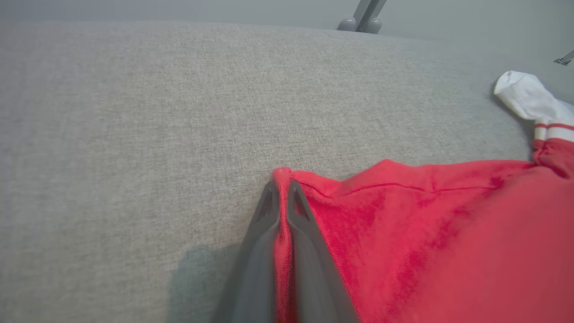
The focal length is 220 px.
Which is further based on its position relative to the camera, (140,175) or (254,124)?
(254,124)

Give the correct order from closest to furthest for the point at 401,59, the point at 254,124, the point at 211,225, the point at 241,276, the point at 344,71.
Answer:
1. the point at 241,276
2. the point at 211,225
3. the point at 254,124
4. the point at 344,71
5. the point at 401,59

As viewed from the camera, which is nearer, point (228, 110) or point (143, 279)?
point (143, 279)

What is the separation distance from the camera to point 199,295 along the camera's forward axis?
7.6cm

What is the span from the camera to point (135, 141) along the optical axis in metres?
0.097

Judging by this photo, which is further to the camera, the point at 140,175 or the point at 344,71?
the point at 344,71

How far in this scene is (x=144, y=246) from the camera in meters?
0.078

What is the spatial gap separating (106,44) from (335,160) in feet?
0.490

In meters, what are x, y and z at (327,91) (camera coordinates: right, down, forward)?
(0.028, -0.056, 0.153)

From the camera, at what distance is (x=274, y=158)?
113 millimetres

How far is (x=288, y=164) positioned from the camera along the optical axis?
11.3cm

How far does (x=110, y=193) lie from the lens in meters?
0.083

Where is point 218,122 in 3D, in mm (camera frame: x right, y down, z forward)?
(-36, -26, 114)

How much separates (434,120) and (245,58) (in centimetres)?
15.0

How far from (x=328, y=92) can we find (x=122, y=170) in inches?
5.05

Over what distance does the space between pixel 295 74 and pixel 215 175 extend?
9.6 centimetres

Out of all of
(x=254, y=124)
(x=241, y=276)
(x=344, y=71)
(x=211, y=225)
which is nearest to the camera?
(x=241, y=276)

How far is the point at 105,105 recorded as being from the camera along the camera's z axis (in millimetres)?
102

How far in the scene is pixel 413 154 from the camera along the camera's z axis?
143 mm

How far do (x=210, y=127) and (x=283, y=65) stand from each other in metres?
0.077

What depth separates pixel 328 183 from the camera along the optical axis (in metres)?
0.112

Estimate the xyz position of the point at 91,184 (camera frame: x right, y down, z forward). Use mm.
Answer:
(-77, 5, 83)

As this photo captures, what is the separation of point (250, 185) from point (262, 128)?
0.119ft
